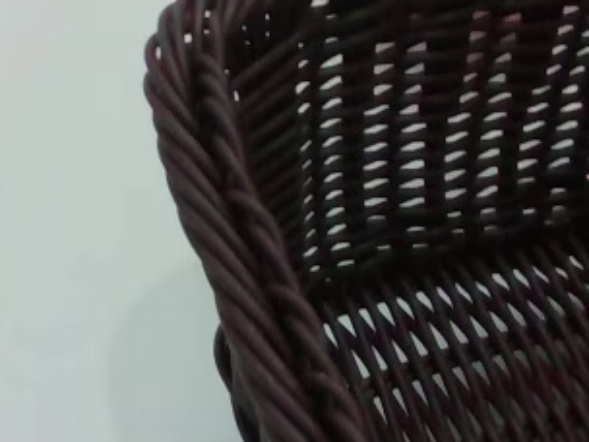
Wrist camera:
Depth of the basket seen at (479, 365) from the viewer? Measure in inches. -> approximately 15.3 in
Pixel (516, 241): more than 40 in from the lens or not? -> no
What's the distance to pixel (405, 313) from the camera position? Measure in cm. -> approximately 40.1 cm
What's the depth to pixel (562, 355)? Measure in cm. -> approximately 39.2 cm
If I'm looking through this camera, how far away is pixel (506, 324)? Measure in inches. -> approximately 15.7 in
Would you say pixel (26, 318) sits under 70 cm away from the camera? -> yes
